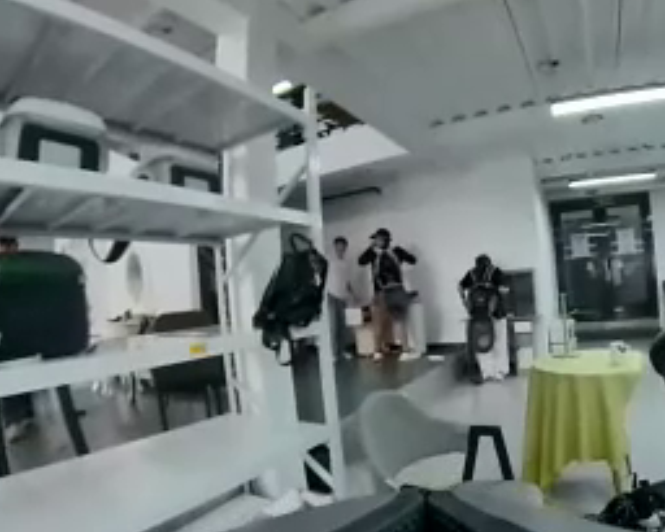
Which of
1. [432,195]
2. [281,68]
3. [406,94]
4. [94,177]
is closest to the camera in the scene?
[94,177]

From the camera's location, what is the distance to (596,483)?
161.2cm

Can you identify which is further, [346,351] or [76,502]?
[346,351]

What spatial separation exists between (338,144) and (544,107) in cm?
238.1

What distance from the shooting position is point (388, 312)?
197.45 inches

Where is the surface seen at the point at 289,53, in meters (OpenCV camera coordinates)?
(-0.313, -1.369, 2.438)

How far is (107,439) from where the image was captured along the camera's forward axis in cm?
275.6

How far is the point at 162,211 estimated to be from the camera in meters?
1.23

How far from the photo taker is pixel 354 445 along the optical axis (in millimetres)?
2488

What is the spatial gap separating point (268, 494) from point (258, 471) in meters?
0.75

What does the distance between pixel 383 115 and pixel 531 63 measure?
51.44 inches

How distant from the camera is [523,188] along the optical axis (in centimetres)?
452.0

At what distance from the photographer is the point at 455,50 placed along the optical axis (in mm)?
2679

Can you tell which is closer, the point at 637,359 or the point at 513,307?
the point at 637,359

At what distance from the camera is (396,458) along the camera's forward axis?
116.5 centimetres

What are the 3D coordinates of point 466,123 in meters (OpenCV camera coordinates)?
(1.340, -1.520, 3.823)

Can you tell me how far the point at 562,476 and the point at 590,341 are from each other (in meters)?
3.57

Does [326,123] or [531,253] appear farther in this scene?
[326,123]

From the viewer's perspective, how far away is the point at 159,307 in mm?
4172

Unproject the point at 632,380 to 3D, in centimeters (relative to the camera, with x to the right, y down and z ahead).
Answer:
(125.7, 48.1, 130.6)

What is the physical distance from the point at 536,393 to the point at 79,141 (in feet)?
6.53

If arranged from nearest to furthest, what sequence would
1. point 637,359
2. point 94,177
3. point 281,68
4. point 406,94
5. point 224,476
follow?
1. point 94,177
2. point 224,476
3. point 637,359
4. point 281,68
5. point 406,94

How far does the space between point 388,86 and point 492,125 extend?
1227 millimetres
